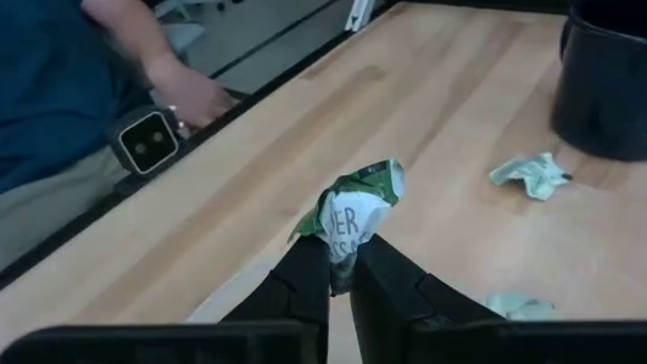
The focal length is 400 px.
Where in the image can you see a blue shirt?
(31, 95)

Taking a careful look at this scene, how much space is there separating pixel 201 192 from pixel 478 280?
216 mm

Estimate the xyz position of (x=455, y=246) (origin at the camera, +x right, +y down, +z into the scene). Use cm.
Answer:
(8.1, 4.0, 25.1)

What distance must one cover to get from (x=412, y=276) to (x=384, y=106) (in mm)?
317

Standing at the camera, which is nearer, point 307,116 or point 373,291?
point 373,291

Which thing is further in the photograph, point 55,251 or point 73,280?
point 55,251

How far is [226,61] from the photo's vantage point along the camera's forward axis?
2560mm

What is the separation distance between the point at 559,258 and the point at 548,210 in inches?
1.51

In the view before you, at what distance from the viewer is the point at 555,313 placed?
21.1 centimetres

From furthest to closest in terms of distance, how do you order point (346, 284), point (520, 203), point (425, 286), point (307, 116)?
point (307, 116)
point (520, 203)
point (346, 284)
point (425, 286)

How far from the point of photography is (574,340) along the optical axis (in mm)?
36

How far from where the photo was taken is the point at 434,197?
0.283 meters

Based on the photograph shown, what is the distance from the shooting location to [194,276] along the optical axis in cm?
26.5

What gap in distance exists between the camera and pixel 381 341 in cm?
7.2

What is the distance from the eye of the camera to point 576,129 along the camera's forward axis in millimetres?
291

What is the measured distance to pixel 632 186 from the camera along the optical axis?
0.264 meters

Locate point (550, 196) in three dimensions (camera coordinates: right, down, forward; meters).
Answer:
(0.149, 0.010, 0.268)

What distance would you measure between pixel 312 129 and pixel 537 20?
304 millimetres
